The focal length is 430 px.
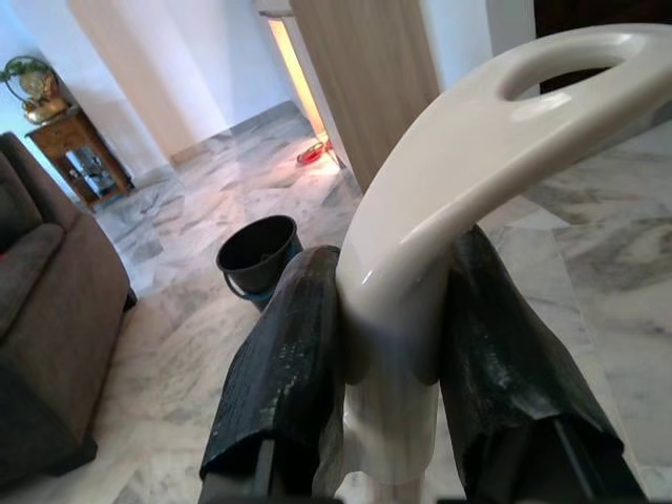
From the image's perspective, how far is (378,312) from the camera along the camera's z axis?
0.220 ft

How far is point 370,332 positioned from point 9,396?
1.226 meters

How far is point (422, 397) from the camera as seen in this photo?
0.277 ft

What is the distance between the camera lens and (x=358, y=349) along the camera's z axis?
2.92 inches

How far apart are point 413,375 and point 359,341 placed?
1.3cm

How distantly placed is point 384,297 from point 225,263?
1.294 meters

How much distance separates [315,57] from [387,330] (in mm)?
1569

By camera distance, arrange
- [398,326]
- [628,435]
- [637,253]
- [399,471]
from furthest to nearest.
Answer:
[637,253] > [628,435] > [399,471] > [398,326]

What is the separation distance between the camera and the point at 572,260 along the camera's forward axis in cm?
112.0

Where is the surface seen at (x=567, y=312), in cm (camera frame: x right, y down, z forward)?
(54.8, 15.6, 101.1)

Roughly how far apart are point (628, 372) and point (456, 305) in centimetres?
104.4

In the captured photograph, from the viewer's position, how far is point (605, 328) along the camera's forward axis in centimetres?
95.4

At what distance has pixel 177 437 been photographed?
1.137m

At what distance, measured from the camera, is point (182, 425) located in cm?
116.2

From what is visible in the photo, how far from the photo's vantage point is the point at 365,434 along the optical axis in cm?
9.5

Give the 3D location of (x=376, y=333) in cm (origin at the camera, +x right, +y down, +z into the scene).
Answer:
(0.6, 1.4, 7.0)

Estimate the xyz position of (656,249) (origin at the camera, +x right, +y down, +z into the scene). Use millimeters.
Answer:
(792, 7, 1054)

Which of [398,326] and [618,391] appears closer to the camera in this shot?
[398,326]

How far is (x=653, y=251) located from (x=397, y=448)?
1.229 metres

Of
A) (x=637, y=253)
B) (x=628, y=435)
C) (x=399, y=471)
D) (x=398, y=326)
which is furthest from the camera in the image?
(x=637, y=253)

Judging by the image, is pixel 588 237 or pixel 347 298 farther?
pixel 588 237

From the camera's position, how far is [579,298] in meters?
1.025

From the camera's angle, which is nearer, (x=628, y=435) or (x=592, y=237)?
(x=628, y=435)
